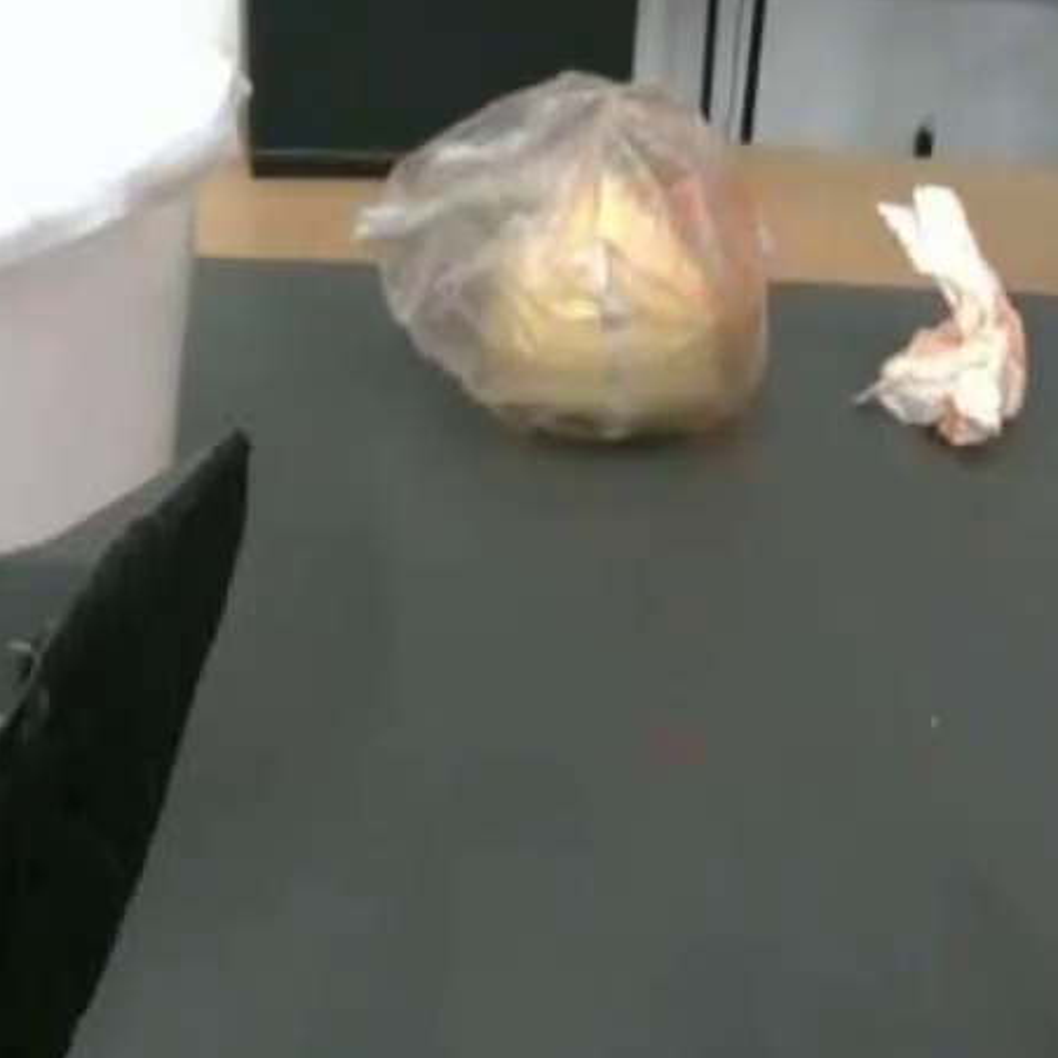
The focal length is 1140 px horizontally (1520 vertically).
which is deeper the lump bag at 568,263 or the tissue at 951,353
The tissue.
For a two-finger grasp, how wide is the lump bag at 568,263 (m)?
0.107 meters.
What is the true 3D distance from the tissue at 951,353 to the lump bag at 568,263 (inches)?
5.4 inches.
